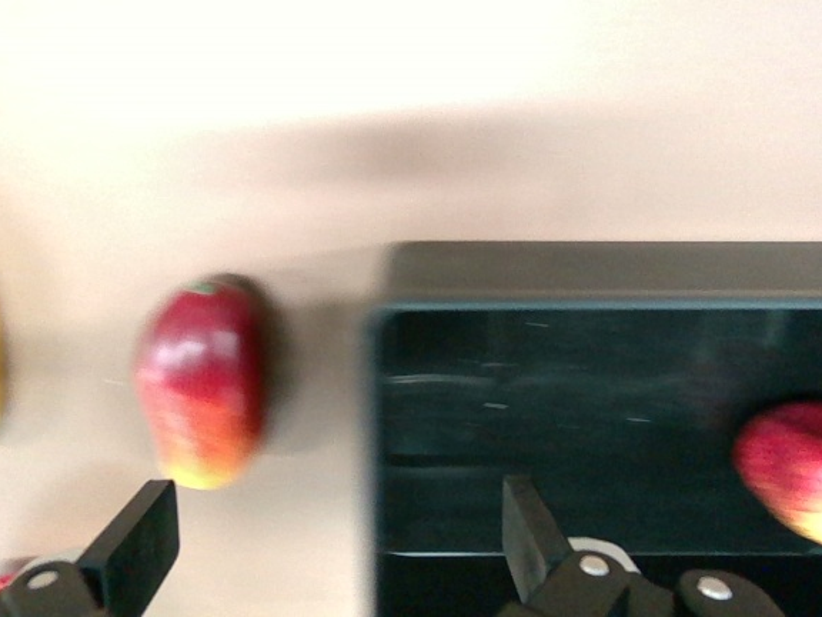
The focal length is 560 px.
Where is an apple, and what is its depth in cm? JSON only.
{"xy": [781, 452], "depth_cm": 29.9}
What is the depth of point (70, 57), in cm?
26.5
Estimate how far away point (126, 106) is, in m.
0.273
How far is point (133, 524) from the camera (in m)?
0.124
